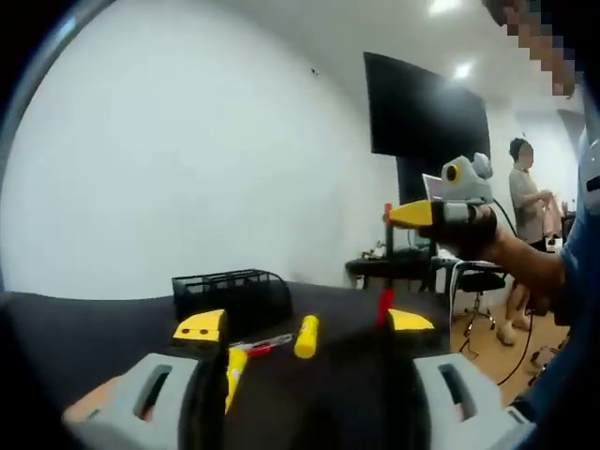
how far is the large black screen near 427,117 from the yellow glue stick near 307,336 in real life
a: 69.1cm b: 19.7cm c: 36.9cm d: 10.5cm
a

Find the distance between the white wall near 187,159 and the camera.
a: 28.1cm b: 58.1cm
b

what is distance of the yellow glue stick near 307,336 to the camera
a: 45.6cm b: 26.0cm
b

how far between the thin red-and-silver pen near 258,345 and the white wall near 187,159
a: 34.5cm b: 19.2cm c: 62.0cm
c

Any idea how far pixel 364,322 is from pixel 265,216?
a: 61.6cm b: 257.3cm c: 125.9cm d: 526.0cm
a

